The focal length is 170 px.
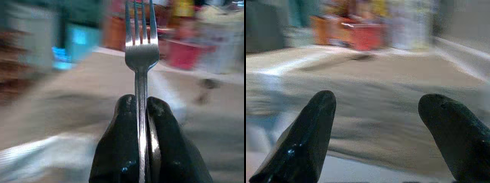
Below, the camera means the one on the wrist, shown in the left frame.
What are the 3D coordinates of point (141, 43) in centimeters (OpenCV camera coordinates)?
(1.4, -3.5, 12.5)

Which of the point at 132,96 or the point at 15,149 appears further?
the point at 15,149

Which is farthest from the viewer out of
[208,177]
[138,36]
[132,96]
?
[138,36]

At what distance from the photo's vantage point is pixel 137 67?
0.116 metres

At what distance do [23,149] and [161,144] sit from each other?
271 millimetres

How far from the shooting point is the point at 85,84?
0.286 m

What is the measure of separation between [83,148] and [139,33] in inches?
9.14

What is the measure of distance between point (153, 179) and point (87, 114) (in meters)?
0.223

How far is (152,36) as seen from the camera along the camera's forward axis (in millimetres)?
126

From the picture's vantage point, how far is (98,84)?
0.982 ft

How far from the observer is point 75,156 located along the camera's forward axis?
0.290 metres

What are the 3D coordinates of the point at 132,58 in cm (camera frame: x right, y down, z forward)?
(0.8, -2.3, 12.1)

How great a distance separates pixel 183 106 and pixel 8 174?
29.2cm

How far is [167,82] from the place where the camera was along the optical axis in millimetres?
389

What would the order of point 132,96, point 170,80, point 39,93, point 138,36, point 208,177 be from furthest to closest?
point 170,80 → point 39,93 → point 138,36 → point 132,96 → point 208,177

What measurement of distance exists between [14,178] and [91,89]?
0.183m

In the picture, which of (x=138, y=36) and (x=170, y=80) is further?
(x=170, y=80)

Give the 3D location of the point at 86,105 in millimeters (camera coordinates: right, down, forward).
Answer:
(-57, 22, 268)

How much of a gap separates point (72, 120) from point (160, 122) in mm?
229

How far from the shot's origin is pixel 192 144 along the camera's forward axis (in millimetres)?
63

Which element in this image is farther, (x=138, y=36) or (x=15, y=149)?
(x=15, y=149)

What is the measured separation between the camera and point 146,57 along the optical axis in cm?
12.0

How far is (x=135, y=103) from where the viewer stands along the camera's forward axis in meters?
0.088
